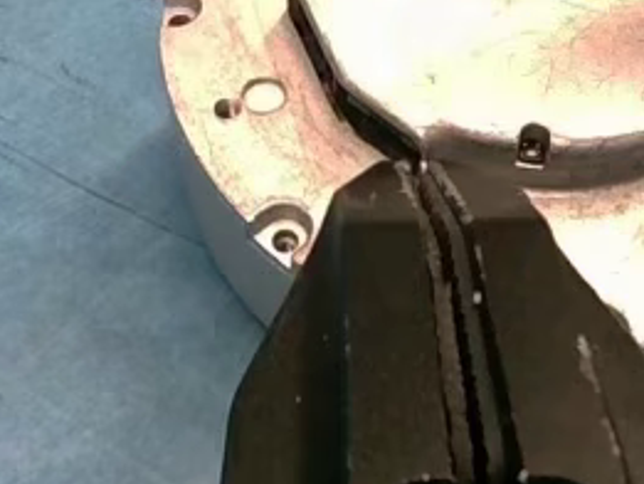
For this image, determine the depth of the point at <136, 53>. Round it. 17cm
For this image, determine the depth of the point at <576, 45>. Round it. 12cm
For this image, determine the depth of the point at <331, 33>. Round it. 12cm
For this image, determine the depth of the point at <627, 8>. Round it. 12cm
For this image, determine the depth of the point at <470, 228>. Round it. 8cm
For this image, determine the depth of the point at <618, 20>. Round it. 12cm
